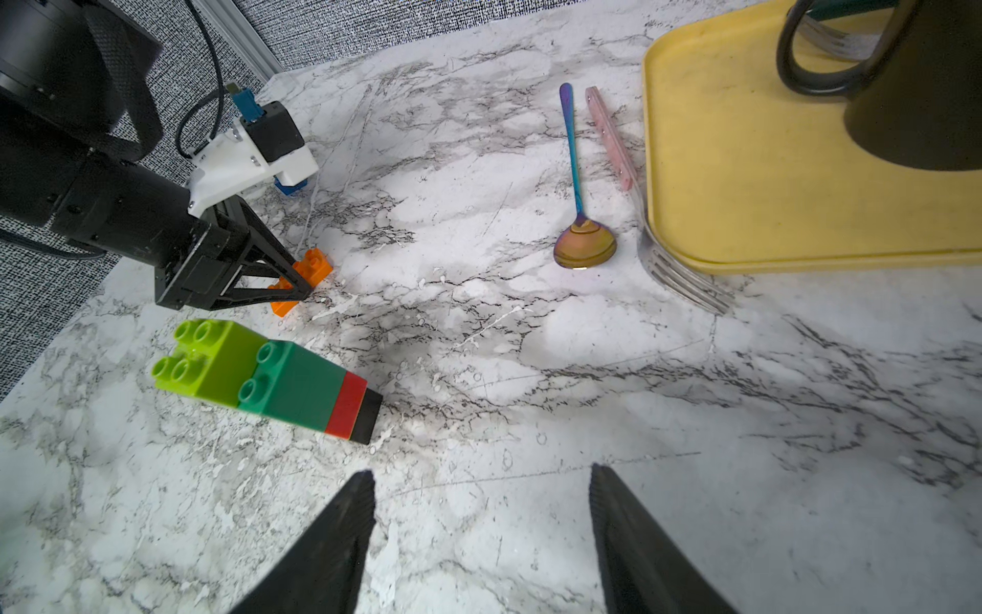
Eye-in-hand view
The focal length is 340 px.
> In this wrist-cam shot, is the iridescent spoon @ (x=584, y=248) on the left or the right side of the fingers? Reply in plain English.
The lateral correction needed for the iridescent spoon @ (x=584, y=248) is to the right.
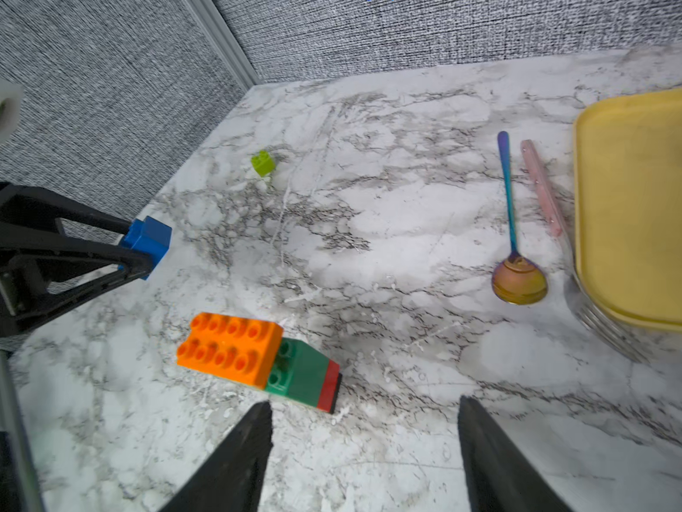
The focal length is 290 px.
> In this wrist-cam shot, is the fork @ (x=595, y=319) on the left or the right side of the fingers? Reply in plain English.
The lateral correction needed for the fork @ (x=595, y=319) is to the right.
